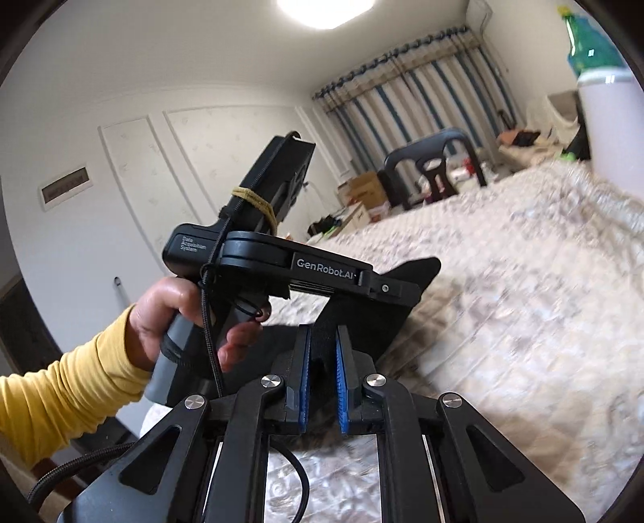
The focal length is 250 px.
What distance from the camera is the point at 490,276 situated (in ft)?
0.764

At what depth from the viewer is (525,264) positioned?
0.208m

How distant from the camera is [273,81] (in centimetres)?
270.7

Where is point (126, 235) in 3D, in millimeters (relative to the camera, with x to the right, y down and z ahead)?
(-1190, -215, 1184)

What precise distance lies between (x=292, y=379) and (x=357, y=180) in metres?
3.668

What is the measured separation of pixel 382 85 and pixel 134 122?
11.336 feet

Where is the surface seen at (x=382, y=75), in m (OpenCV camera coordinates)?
(0.978, -3.021, 2.895)

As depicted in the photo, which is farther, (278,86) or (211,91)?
(278,86)

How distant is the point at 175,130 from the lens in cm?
156.7

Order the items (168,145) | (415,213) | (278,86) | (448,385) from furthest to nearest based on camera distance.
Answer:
(278,86)
(168,145)
(415,213)
(448,385)

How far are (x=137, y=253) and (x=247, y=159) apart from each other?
1.398m

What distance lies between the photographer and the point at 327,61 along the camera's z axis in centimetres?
269.6

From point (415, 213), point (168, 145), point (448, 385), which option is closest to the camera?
point (448, 385)

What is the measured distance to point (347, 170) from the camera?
3.775m

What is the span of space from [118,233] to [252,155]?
152.6 centimetres

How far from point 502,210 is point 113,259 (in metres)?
1.706

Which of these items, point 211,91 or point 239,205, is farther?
point 211,91

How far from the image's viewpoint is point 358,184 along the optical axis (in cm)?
342.6

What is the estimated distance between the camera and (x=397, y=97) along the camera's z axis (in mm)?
3035

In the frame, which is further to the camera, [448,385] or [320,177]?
[320,177]

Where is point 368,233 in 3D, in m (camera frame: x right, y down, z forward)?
(0.125, -0.094, 0.624)

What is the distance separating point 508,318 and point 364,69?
4.303 metres

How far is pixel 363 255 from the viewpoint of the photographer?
50.0 centimetres
